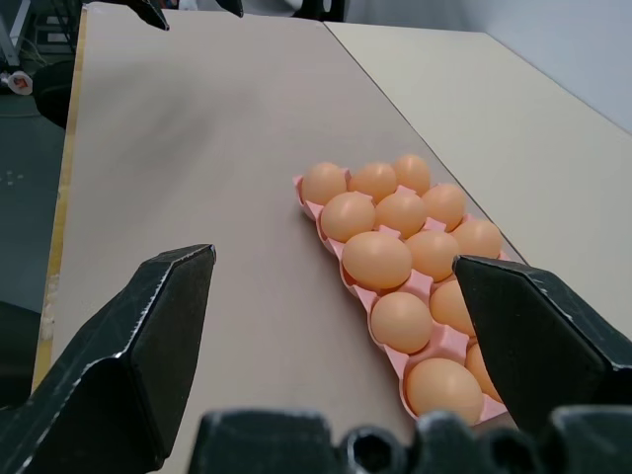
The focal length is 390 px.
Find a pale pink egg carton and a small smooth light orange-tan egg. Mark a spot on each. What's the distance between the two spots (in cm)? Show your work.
Pale pink egg carton: at (450, 345), depth ≈ 24.0 cm
Small smooth light orange-tan egg: at (376, 259), depth ≈ 25.9 cm
Difference across the image ≈ 6.7 cm
Depth difference = 25.9 − 24.0 = 1.9 cm
Straight-line distance = √(difference across the image² + depth difference²) = √(6.7² + 1.9²) = 7.0 cm
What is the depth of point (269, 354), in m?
0.25
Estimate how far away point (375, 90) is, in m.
0.55
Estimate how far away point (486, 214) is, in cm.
39.3
